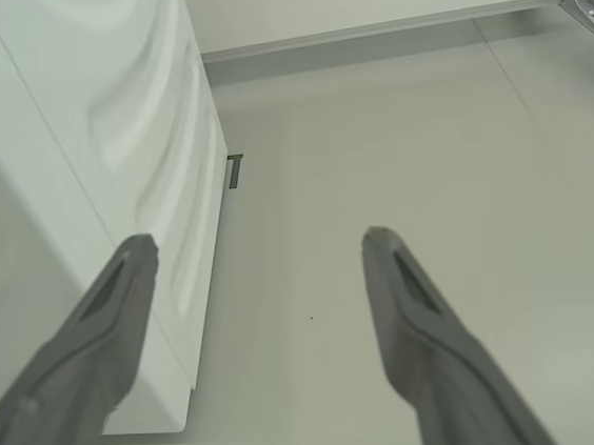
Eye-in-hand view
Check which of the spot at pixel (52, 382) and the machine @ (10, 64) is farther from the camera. the machine @ (10, 64)
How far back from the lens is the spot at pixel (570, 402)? about 48.4 centimetres
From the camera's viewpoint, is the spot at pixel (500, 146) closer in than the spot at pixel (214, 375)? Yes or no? no
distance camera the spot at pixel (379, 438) about 48.4 centimetres
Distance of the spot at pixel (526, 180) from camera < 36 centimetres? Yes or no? no
